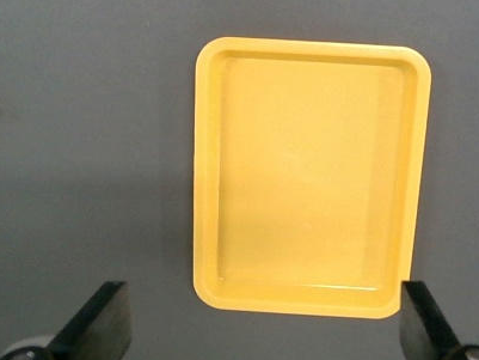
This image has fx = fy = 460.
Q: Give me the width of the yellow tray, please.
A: 10.5 in
